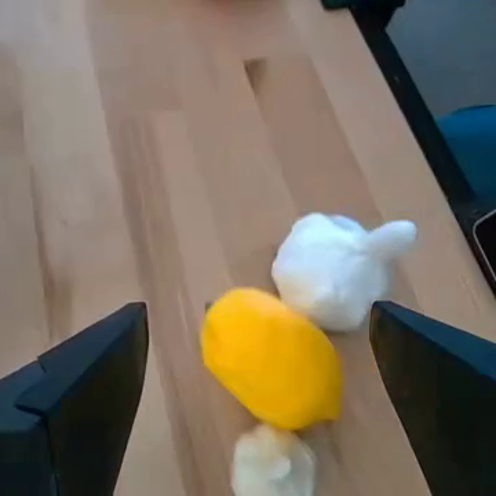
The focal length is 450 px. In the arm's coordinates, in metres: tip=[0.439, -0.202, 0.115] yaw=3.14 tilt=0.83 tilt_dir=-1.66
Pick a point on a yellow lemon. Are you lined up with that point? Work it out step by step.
Yellow lemon: pixel (267, 350)
Spot straight below the gripper: (224, 392)
Error right in the image: about 0.016 m
Error up in the image: about 0.013 m
Image right, in the arm's axes = (cos(yaw), sin(yaw)) = (cos(3.14), sin(3.14)) = (-1.000, 0.002)
Image up, in the arm's axes = (-sin(yaw), cos(yaw)) = (-0.002, -1.000)
Move = error right * image right + error up * image up = 0.016 * (-1.000, 0.002) + 0.013 * (-0.002, -1.000) = (-0.016, -0.013) m
Target = tip + move = (0.439, -0.202) + (-0.016, -0.013) = (0.423, -0.215) m
Distance to move = sqrt((-0.016)^2 + (-0.013)^2) = 0.021 m
Lined up (within 0.02 m)? 0.021 >= 0.02, so no
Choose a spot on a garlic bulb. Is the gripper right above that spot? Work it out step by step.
Garlic bulb: pixel (274, 462)
Spot straight below the gripper: (224, 392)
Error right in the image: about 0.021 m
Error up in the image: about -0.026 m
Image right, in the arm's axes = (cos(yaw), sin(yaw)) = (cos(3.14), sin(3.14)) = (-1.000, 0.002)
Image up, in the arm's axes = (-sin(yaw), cos(yaw)) = (-0.002, -1.000)
Move = error right * image right + error up * image up = 0.021 * (-1.000, 0.002) + (-0.026) * (-0.002, -1.000) = (-0.021, 0.026) m
Target = tip + move = (0.439, -0.202) + (-0.021, 0.026) = (0.418, -0.176) m
Distance to move = sqrt((-0.021)^2 + 0.026^2) = 0.033 m
Lined up (within 0.02 m)? 0.033 >= 0.02, so no
